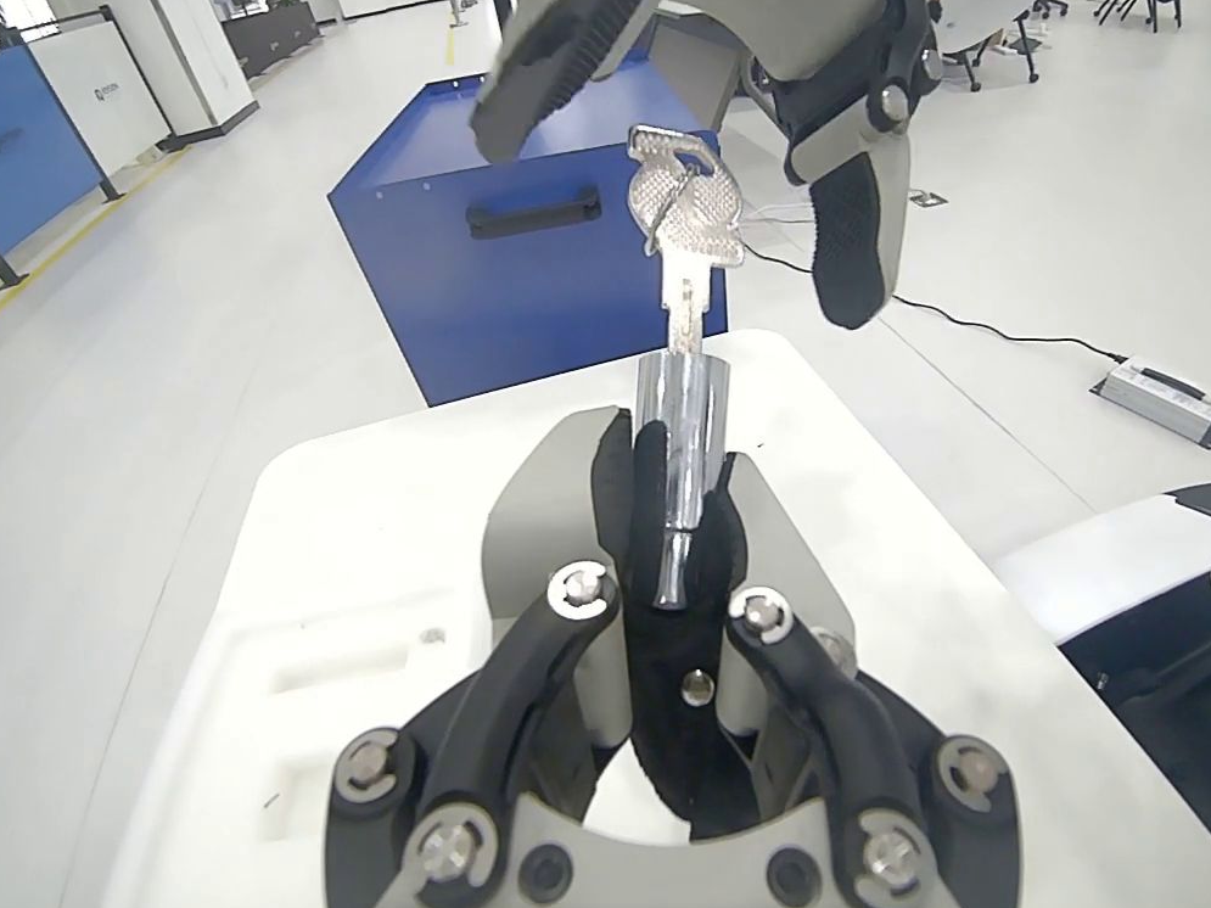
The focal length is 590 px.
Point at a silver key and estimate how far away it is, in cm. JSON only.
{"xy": [683, 194], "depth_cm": 13.2}
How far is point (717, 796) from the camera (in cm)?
10.7
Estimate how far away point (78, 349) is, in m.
2.250
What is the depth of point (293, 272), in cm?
252.2
